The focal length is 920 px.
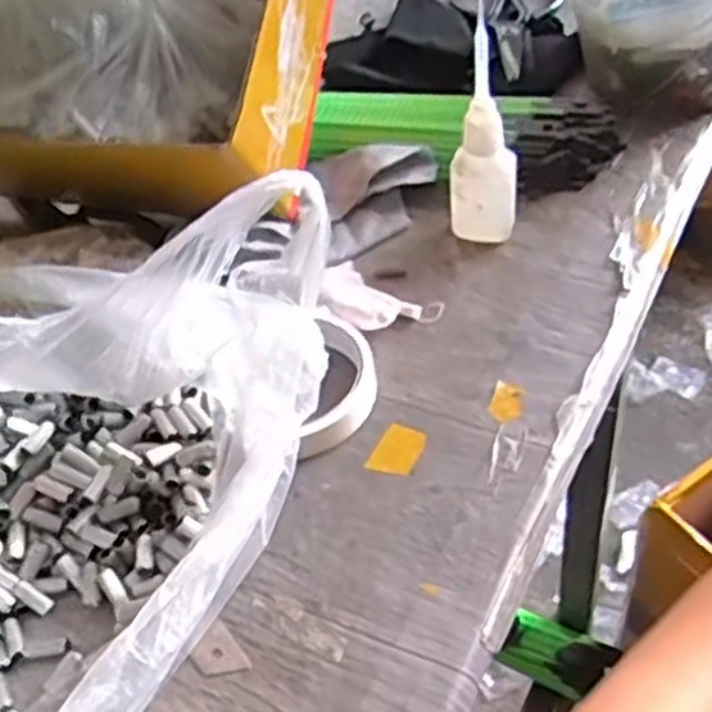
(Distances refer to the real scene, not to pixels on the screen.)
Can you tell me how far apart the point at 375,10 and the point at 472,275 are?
30.7 cm

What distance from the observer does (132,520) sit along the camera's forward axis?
417mm

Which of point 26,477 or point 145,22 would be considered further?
point 145,22

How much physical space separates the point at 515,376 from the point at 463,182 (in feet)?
0.384

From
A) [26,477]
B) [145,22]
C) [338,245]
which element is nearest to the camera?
[26,477]

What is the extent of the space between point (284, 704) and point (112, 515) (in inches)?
4.69

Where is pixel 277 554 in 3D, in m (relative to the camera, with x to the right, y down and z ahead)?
(-0.034, 0.090, 0.409)

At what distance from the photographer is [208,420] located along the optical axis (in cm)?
44.0

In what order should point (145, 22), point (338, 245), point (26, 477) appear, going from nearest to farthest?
1. point (26, 477)
2. point (145, 22)
3. point (338, 245)

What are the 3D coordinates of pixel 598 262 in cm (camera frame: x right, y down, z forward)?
(13.6, -5.1, 50.8)

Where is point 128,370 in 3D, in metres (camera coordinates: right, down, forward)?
(-0.102, 0.008, 0.426)

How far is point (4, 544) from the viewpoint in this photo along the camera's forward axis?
16.14 inches

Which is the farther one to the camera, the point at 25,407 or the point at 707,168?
the point at 707,168

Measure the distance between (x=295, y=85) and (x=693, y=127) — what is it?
251 millimetres

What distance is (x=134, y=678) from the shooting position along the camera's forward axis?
13.24 inches

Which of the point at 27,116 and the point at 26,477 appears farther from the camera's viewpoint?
the point at 27,116

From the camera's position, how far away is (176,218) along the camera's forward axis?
1.881 feet

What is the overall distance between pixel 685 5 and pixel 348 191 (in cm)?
22.0

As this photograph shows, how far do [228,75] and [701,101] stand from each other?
298 mm

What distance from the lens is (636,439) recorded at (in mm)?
1303

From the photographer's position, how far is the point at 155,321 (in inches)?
17.30

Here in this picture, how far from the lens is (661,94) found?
57.9 centimetres

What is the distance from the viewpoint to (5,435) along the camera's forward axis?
0.429 meters
